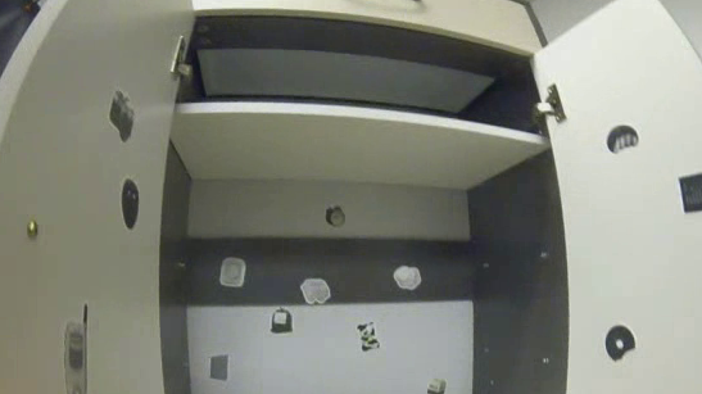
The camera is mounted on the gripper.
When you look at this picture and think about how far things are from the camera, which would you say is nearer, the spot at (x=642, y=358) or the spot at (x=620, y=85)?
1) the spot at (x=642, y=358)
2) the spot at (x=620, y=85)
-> 1
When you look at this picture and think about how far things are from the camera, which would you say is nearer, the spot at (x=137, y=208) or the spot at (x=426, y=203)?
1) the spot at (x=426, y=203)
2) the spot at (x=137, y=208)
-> 2
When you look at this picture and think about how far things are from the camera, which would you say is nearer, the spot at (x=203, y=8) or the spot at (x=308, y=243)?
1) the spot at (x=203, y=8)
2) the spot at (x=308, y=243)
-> 1
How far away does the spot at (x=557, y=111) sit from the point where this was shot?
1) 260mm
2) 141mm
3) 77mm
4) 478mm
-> 4
